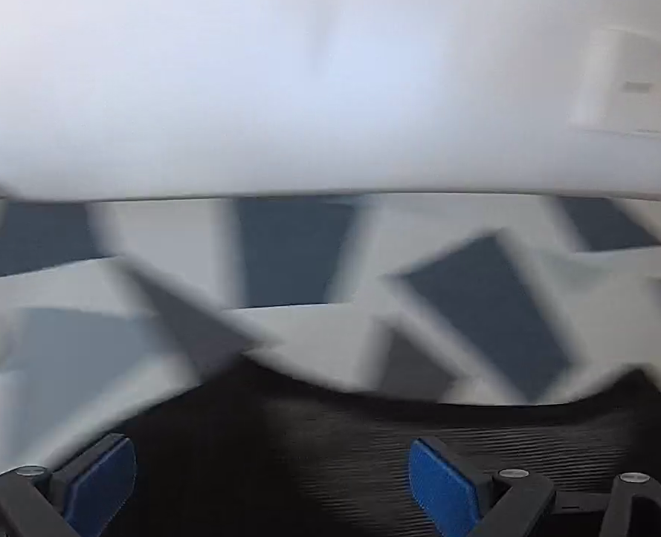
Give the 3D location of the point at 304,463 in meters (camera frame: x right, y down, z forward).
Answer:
(-0.011, 0.090, 0.244)

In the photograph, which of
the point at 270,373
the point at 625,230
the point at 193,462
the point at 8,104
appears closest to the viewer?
the point at 193,462

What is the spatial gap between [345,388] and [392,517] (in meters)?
0.079

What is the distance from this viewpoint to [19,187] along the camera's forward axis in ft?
1.224

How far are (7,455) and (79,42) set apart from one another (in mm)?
260

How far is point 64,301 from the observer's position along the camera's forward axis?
0.316 metres

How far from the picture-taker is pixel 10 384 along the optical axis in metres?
0.268

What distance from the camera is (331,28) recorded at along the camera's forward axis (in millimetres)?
347

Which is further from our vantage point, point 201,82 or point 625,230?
point 625,230

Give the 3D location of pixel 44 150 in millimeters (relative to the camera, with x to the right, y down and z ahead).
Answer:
(-205, -90, 360)

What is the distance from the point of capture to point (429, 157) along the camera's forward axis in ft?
1.388

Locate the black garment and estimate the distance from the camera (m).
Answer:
[343, 477], 0.241 m

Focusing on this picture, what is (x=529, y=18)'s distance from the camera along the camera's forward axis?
35.8 cm

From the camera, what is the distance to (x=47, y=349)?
0.948ft

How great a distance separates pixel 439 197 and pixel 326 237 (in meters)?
0.109

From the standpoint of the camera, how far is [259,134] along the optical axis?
1.272 feet

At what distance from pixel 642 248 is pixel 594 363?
0.159m

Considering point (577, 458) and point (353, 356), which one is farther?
point (353, 356)
